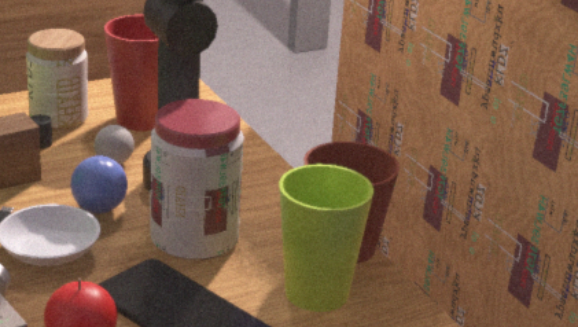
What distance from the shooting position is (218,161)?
3.250 feet

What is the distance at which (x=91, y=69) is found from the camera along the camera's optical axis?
157.0 centimetres

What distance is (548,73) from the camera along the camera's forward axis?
1.182 metres

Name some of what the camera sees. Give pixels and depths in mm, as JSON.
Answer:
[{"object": "cup", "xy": [133, 72], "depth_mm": 1225}, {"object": "phone", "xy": [188, 316], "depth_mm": 947}, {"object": "ball", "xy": [114, 143], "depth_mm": 1166}]

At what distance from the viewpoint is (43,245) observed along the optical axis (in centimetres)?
103.6

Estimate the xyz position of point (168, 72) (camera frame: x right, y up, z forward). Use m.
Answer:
(-0.117, 0.089, 1.081)

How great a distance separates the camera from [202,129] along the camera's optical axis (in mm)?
985

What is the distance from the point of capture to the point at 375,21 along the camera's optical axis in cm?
146.1

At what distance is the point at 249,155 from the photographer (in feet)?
4.038

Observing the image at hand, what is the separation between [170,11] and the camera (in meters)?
1.041
